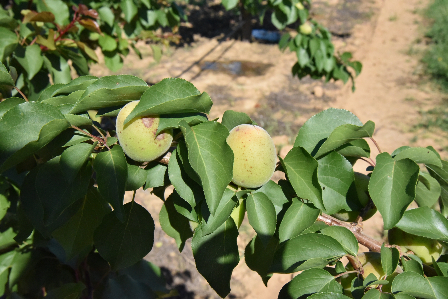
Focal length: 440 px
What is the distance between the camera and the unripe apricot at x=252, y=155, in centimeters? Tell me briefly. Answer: Roughly 32cm.
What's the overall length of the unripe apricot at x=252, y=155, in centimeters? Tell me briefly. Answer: I'd say 5cm.
